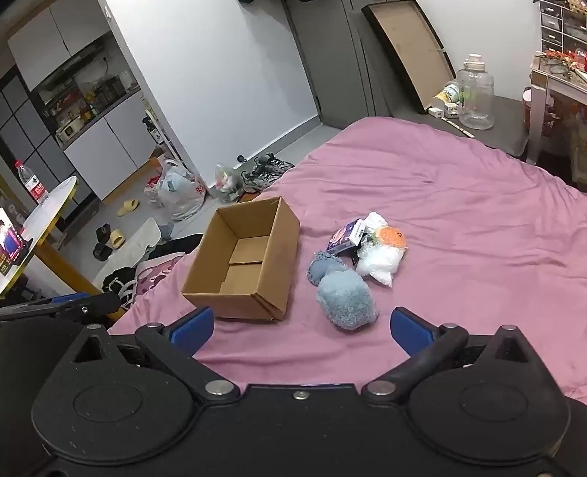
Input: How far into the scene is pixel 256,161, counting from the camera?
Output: 1519 millimeters
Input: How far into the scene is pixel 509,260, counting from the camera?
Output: 349 millimeters
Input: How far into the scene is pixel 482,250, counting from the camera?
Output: 381 millimeters
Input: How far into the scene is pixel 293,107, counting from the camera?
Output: 1649 millimeters
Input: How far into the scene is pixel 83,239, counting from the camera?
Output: 2017 millimeters
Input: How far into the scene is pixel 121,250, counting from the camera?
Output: 1581 millimeters
